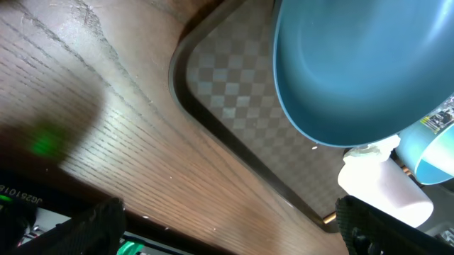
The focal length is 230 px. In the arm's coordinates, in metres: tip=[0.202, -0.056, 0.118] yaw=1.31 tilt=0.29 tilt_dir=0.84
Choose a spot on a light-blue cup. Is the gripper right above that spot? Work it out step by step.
Light-blue cup: at (424, 151)
Where the gripper would land: (189, 86)
Gap right in the picture ≈ 0.250 m
Gap up in the picture ≈ -0.079 m
Picture right, in the arm's axes = (cos(yaw), sin(yaw)) = (cos(1.31), sin(1.31)) = (0.258, 0.966)
Picture up, in the arm's axes = (-sin(yaw), cos(yaw)) = (-0.966, 0.258)
Move = gap right × picture right + gap up × picture up = 0.250 × (0.258, 0.966) + (-0.079) × (-0.966, 0.258) = (0.141, 0.221) m
Goal = tip + move = (0.202, -0.056) + (0.141, 0.221) = (0.343, 0.165) m
Length of the move = √(0.141² + 0.221²) = 0.262 m
Lined up (within 0.02 m)? 0.262 ≥ 0.02, so no
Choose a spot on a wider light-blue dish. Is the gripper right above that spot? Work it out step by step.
Wider light-blue dish: at (363, 50)
Where the gripper would land: (189, 86)
Gap right in the picture ≈ 0.165 m
Gap up in the picture ≈ 0.024 m
Picture right, in the arm's axes = (cos(yaw), sin(yaw)) = (cos(1.31), sin(1.31)) = (0.258, 0.966)
Picture up, in the arm's axes = (-sin(yaw), cos(yaw)) = (-0.966, 0.258)
Move = gap right × picture right + gap up × picture up = 0.165 × (0.258, 0.966) + 0.024 × (-0.966, 0.258) = (0.019, 0.166) m
Goal = tip + move = (0.202, -0.056) + (0.019, 0.166) = (0.221, 0.110) m
Length of the move = √(0.019² + 0.166²) = 0.167 m
Lined up (within 0.02 m)? 0.167 ≥ 0.02, so no
